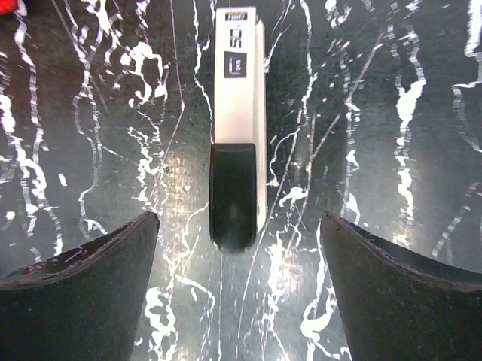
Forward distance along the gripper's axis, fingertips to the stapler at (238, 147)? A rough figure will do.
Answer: 0.04m.
